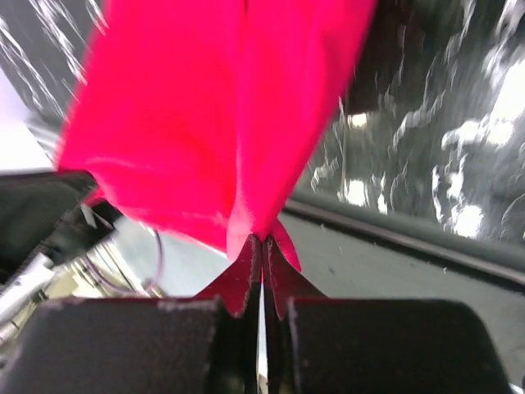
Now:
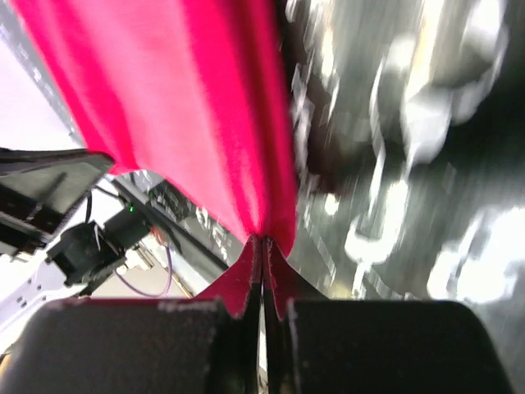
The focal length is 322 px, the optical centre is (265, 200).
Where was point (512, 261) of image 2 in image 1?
out of view
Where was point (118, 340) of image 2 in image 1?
on the gripper
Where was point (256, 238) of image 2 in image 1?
on the gripper
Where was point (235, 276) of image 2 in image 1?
on the gripper
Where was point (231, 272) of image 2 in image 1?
on the gripper
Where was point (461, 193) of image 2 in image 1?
out of view
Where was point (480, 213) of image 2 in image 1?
out of view
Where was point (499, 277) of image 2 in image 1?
out of view
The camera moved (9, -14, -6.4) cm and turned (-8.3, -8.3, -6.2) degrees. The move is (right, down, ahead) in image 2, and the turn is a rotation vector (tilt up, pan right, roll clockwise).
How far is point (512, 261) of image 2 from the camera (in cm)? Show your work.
Match in image 1: out of view, so can't triangulate
Depth: about 9.5 cm
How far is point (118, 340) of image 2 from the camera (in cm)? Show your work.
Match in image 1: it moves with the camera, so can't triangulate
Depth: about 3.1 cm
